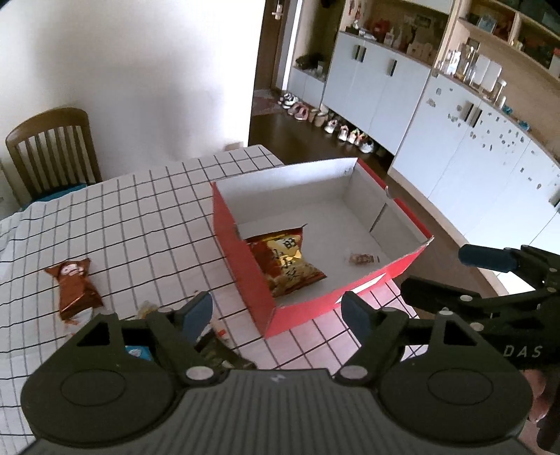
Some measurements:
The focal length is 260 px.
Depth of the small wrapped snack at (364, 259) from the viewer? No need to be exact.
0.43 metres.
Depth of the red cardboard box at (245, 269) from the viewer? No need to be exact.
0.32 metres.
Depth of the brown wrapped snack at (75, 288) from the viewer? No need to be exact.
0.27 metres.
Depth of the spot at pixel (192, 251) from the viewer? No need to be exact.
0.40 metres.
Depth of the spot at pixel (483, 202) from the viewer? No need to be exact.
1.33 metres.
Depth of the spot at pixel (99, 71) from the viewer? No need to be exact.
0.69 metres.
distance camera the spot at pixel (295, 353)
No need to be exact.
0.33 metres.
